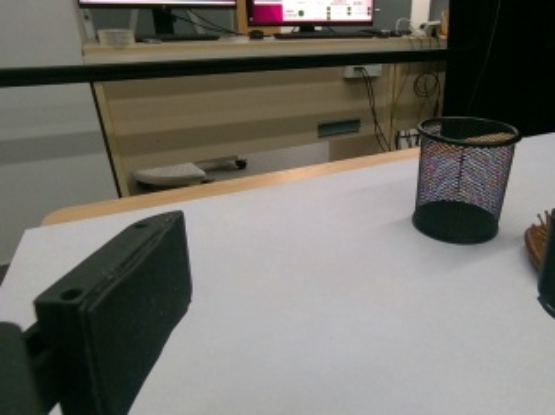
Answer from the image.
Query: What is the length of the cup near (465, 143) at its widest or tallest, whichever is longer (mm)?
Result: 124mm.
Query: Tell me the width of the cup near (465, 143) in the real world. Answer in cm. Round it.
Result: 8cm.
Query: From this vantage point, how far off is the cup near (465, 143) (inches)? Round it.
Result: 12in.
